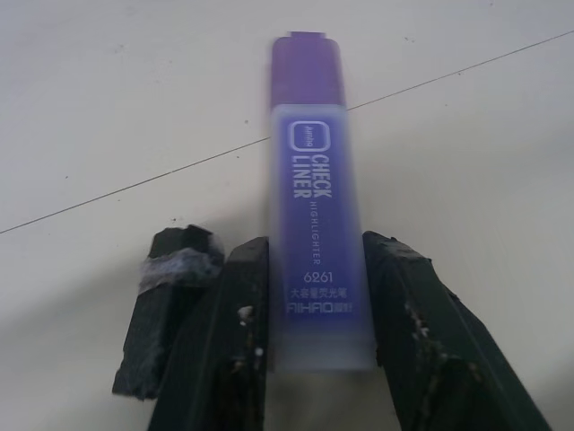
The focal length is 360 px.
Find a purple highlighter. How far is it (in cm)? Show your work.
Pixel: (310, 206)
Opposite edges: (272, 201), (356, 200)
Size in pixels = sqrt((356 - 272)^2 + (201 - 200)^2) = 84 px
Physical size ≈ 2.2 cm
Depth = focal length * physical size / size in pixels = 360 * 2.2 / 84 = 9.4 cm
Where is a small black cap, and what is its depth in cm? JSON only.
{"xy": [174, 269], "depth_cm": 8.2}
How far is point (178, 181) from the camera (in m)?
0.116
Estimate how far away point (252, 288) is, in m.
0.068
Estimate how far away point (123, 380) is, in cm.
6.8
